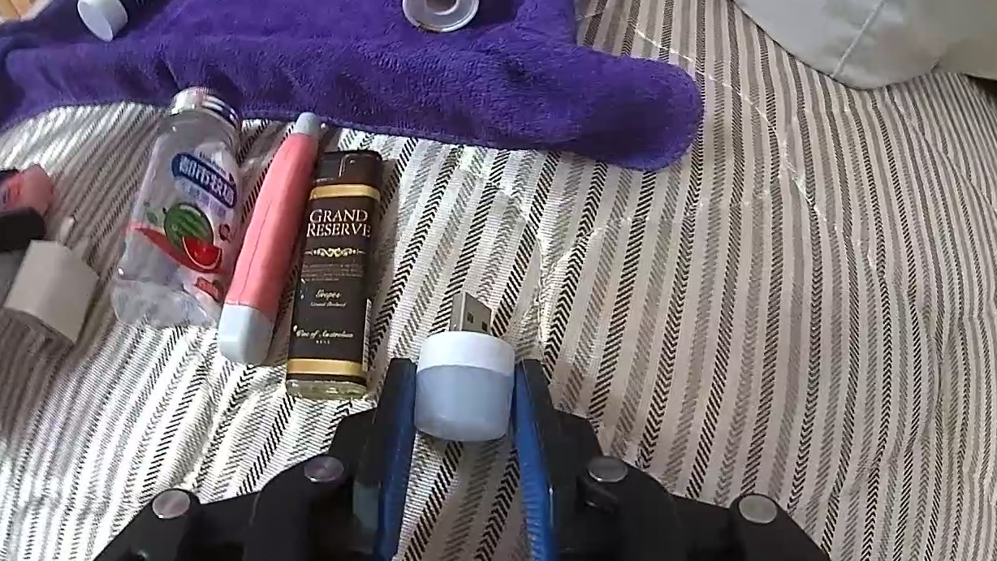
the pink tube camera distance: 0.14 meters
estimated width of the black Grand Reserve lighter: 0.02 meters
viewer distance to the black Grand Reserve lighter: 0.14 meters
